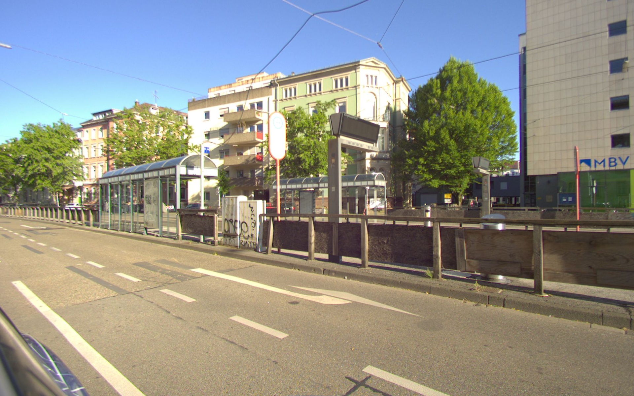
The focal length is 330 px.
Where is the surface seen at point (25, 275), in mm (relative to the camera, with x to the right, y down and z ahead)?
(-5924, 1583, 6812)

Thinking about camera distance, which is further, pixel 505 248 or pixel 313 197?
pixel 313 197

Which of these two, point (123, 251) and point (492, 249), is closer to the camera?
point (492, 249)

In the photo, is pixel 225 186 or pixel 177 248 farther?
pixel 225 186

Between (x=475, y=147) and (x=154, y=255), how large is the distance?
31462mm

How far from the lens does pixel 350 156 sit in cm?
3602

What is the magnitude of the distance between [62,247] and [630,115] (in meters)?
41.2

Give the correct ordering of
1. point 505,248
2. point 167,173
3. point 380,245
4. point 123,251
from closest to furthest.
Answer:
point 505,248 < point 380,245 < point 123,251 < point 167,173

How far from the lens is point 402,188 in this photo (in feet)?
131

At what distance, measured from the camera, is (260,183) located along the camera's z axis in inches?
1619

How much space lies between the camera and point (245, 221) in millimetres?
9050

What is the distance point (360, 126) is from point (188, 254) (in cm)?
579

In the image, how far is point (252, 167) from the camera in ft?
139

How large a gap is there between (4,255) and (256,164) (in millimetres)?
31520

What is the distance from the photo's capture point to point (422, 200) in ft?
166

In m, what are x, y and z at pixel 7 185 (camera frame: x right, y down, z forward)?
(-61.60, -2.12, 66.57)

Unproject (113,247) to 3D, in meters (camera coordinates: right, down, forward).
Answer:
(-6.52, 1.63, 10.84)

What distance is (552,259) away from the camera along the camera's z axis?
177 inches

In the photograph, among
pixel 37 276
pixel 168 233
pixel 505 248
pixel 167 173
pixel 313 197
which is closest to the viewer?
pixel 505 248

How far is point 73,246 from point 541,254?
13.0 m

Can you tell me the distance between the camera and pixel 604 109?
29.9 meters

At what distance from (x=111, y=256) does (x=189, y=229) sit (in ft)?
8.11

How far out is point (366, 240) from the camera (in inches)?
251
